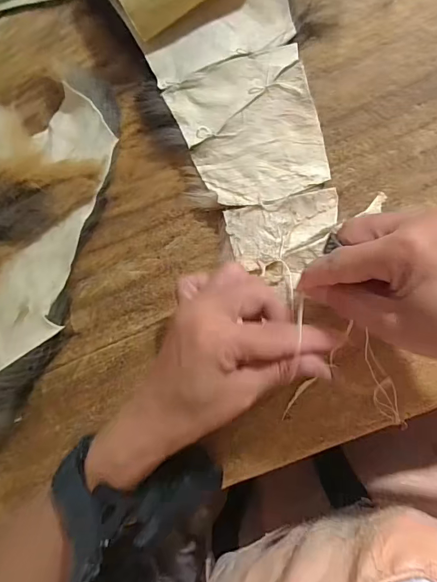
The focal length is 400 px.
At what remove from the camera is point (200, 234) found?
11.89 inches

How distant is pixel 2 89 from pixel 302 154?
0.263 meters

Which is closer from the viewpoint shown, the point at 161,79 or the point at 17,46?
the point at 161,79

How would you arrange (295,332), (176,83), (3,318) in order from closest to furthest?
(295,332), (176,83), (3,318)

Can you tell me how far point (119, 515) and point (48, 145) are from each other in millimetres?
268

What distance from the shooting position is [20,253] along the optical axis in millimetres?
323

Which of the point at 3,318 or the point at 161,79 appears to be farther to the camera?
the point at 3,318

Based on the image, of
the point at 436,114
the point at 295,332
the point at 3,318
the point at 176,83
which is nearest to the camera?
the point at 295,332

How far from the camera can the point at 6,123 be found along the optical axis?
333 mm

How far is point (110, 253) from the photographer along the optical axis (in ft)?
1.054

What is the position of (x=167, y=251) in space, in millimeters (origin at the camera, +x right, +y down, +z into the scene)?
(-36, -33, 310)

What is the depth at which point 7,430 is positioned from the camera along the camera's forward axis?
1.078ft

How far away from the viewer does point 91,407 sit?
0.329 m

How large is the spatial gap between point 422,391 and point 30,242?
12.11 inches

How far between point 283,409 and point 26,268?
22.5cm

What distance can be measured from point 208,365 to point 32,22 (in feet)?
1.099

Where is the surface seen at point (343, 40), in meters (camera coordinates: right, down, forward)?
(0.091, -0.180, 0.267)

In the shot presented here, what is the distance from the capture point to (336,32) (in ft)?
0.880

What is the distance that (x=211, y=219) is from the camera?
11.71 inches

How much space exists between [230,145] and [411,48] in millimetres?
142

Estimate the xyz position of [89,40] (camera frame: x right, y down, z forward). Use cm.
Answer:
(-10.4, -20.9, 32.5)

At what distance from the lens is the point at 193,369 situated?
0.695 feet

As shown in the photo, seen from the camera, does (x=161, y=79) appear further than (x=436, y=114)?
Yes
